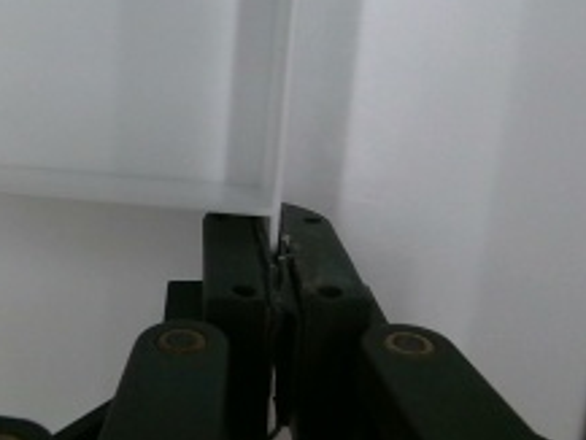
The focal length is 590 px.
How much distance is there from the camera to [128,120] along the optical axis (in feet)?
0.43

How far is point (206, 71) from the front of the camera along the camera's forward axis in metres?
0.14

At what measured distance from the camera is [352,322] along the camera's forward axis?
80 millimetres

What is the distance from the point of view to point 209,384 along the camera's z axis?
6.4 centimetres

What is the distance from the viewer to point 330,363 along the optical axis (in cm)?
8.1

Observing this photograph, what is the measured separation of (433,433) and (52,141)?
107mm

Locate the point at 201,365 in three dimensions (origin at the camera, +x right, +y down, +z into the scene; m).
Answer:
(-0.011, 0.017, 0.067)

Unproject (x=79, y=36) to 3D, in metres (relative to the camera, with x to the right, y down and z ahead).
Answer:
(-0.052, -0.045, 0.136)

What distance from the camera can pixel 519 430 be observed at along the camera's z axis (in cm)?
6.2

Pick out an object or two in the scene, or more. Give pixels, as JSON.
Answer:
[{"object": "thin white divider", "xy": [271, 63]}]

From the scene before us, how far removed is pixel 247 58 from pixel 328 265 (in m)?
0.07

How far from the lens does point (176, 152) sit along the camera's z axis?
0.433 feet

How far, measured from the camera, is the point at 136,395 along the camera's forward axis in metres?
0.06
